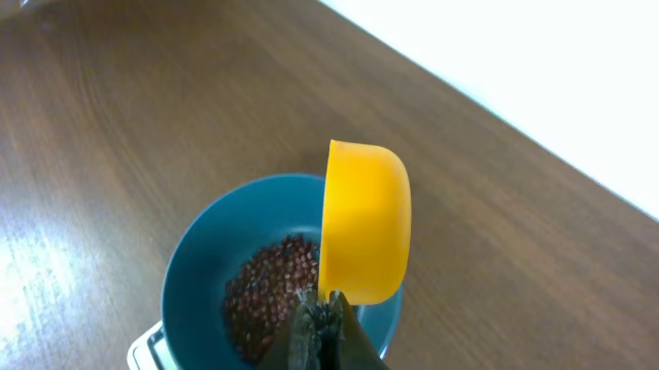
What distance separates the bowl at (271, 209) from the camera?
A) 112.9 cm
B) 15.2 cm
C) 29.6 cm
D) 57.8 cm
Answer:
C
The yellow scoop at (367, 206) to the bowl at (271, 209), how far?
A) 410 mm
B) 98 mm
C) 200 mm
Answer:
C
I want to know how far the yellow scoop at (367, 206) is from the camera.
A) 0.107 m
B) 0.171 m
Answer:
A
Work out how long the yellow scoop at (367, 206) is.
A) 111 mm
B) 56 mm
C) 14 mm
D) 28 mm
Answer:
B
